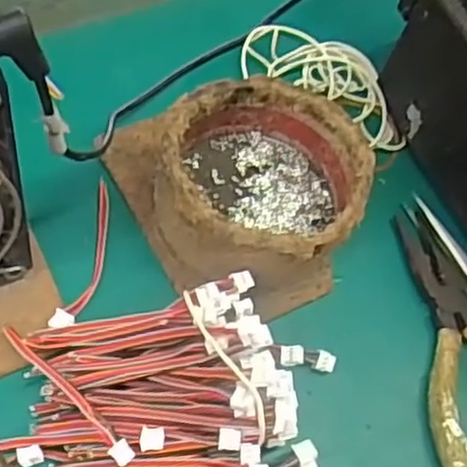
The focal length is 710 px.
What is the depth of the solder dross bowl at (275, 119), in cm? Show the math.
Opposite edges: (157, 167), (374, 167)
Real span ≈ 9.0 cm
Span in pixels = 374 − 157 = 217 px
Depth = focal length × real span ÷ span in pixels = 710 × 9.0 ÷ 217 = 29.4 cm
